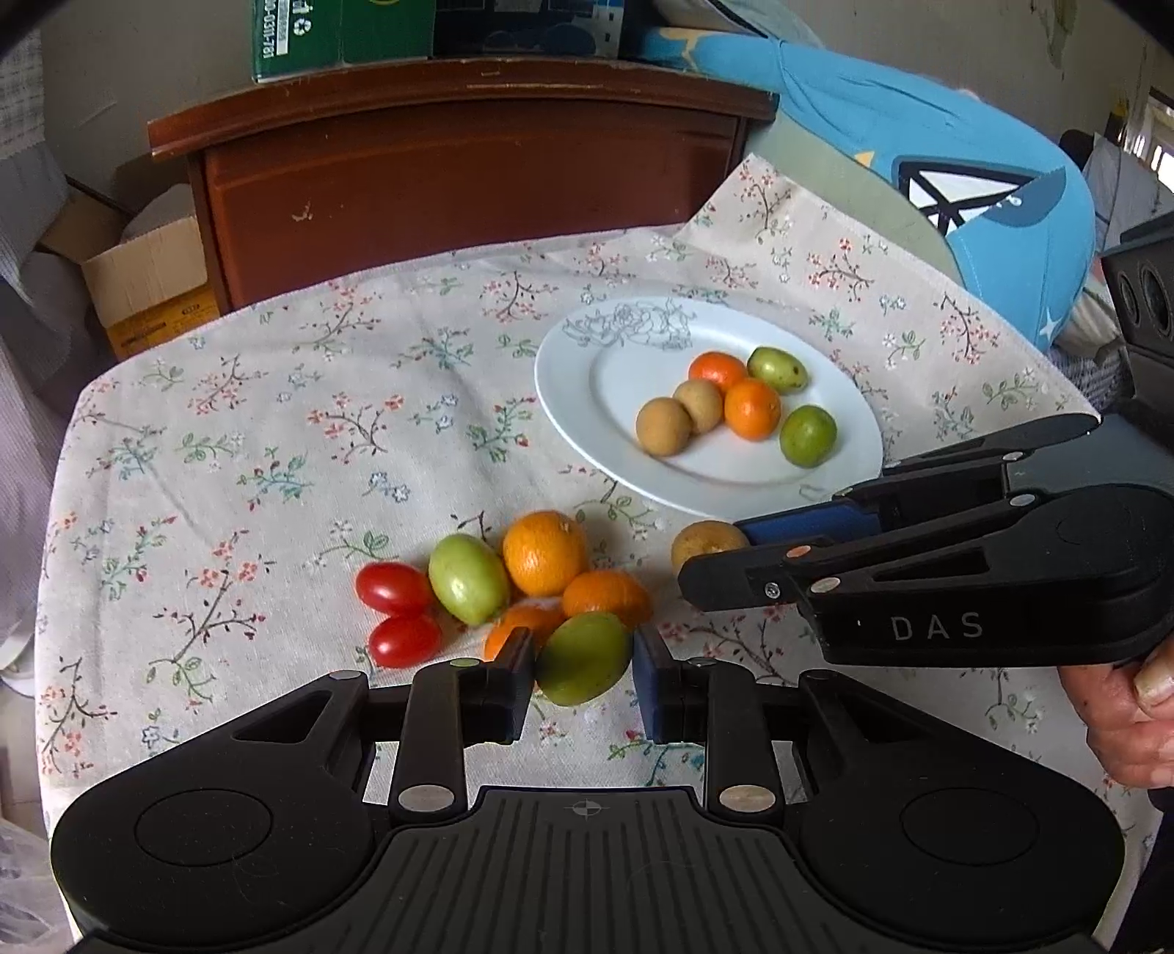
Should I tell someone to clear more table space for the dark wooden cabinet @ (x=469, y=197) than for the green fruit @ (x=582, y=657)? -> Yes
If someone accidentally deleted half the image and the part of the blue cushion @ (x=954, y=161) survived, which half went, right or left? -> Left
